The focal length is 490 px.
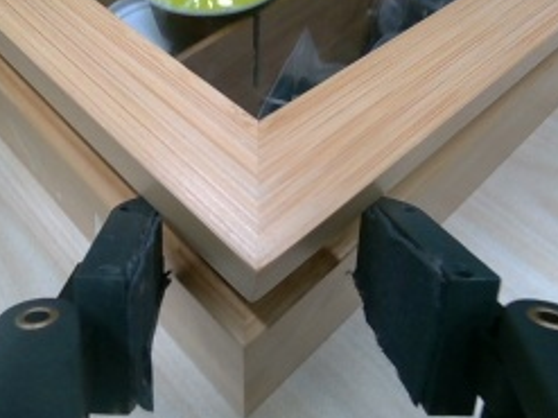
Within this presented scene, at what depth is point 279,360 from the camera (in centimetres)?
12.6

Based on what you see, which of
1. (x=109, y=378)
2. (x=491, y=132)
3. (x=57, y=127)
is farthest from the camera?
(x=491, y=132)

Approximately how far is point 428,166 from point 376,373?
0.284 feet

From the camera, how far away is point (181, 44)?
17.1cm

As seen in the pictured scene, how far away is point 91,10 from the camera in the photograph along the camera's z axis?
117 millimetres

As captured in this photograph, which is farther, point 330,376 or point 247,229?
point 330,376

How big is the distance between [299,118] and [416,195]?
4.2 cm

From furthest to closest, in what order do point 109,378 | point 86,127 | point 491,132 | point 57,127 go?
1. point 491,132
2. point 57,127
3. point 86,127
4. point 109,378

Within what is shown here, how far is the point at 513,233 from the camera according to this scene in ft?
0.696

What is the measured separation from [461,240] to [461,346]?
0.461 feet

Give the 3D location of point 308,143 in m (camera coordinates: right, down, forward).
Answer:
(0.005, -0.012, 0.093)

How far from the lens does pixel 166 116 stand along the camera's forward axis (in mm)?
93

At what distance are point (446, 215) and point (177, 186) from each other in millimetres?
148

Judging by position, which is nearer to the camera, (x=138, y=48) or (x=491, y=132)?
(x=138, y=48)

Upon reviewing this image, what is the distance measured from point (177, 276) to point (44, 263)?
120 millimetres

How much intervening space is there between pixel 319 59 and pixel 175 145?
136 mm

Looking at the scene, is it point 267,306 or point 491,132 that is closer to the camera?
point 267,306

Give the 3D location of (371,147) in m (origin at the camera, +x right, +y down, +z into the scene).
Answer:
(0.017, -0.011, 0.094)

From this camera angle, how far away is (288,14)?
176 millimetres

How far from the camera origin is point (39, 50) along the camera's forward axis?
103 millimetres

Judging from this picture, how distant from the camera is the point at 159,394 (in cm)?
16.6

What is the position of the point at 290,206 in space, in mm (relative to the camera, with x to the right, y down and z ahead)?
(2, 0, 85)

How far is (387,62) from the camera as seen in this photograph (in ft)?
0.360
